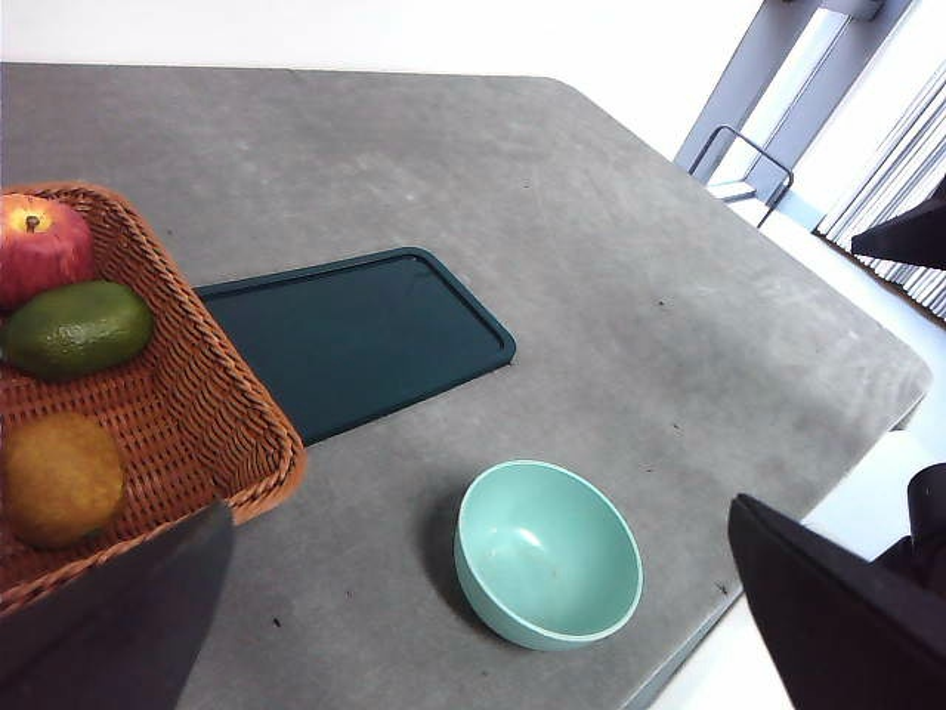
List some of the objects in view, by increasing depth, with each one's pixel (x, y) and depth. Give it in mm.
- orange fruit: [64, 481]; 333 mm
- green avocado: [64, 333]; 391 mm
- red apple: [45, 244]; 405 mm
- brown wicker basket: [192, 426]; 419 mm
- mint green bowl: [541, 555]; 457 mm
- dark green tray: [345, 345]; 540 mm

